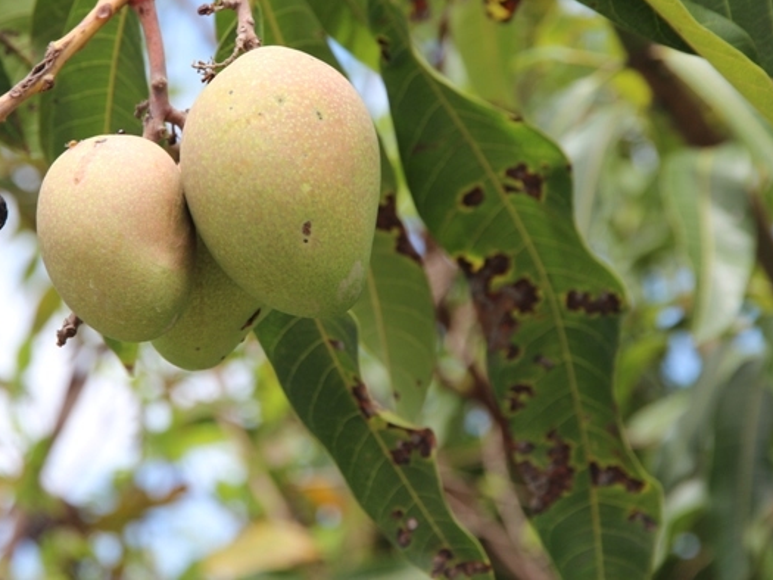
i wonder if the mango fruit at 283,178 is wider than 110 mm
True or false?
false
Tell me how far into the scene the mango cluster sits, measured from the camera. [millimetres] Roughly is fine. Digits only.
613
Give me the direct distance from the mango cluster at 220,214 to the mango fruit at 283,178. [millimetres] Roughly is fine. Digits only.
26
What is the real-world size of the mango cluster at its longest in millimetres? Roughly is fine. Digits only.
125
How far does the camera sit from the mango fruit at 283,178 in millimetres? Roughly is fine. Digits only.
606
how long the mango fruit at 283,178 is in millimetres? Roughly is fine. Digits only.
96
